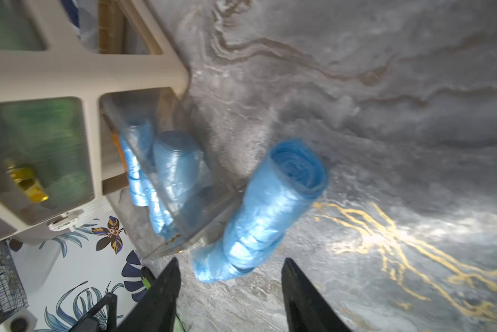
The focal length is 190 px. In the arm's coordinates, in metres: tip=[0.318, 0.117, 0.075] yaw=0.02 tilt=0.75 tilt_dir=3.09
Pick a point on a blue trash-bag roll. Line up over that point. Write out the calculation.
Blue trash-bag roll: pixel (178, 154)
Going straight down, the gripper lands at: (271, 232)
Error right in the picture ~ -0.079 m
Error up in the picture ~ 0.032 m
Picture right, in the arm's axes = (cos(yaw), sin(yaw)) = (cos(0.02), sin(0.02)) = (1.000, 0.020)
Picture up, in the arm's axes = (-sin(yaw), cos(yaw)) = (-0.020, 1.000)
Move = error right * picture right + error up * picture up = -0.079 * (1.000, 0.020) + 0.032 * (-0.020, 1.000) = (-0.080, 0.030) m
Target = tip + move = (0.318, 0.117) + (-0.080, 0.030) = (0.238, 0.147) m
Distance to move = sqrt((-0.080)**2 + 0.030**2) = 0.085 m
Already lined up (within 0.02 m)? 0.085 >= 0.02, so no
